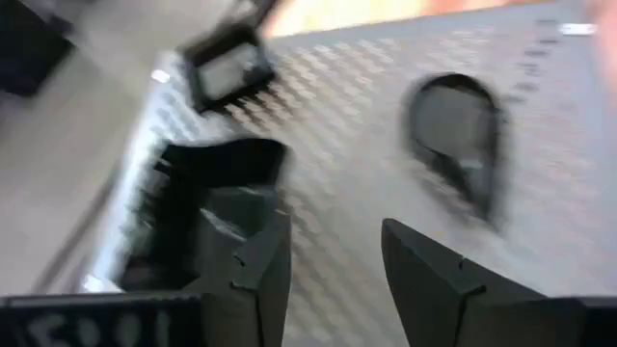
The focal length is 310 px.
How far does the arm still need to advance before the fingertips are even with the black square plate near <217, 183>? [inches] 4
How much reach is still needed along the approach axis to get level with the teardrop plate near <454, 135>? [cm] 7
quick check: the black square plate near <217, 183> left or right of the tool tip left
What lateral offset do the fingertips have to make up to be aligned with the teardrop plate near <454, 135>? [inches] right by 3
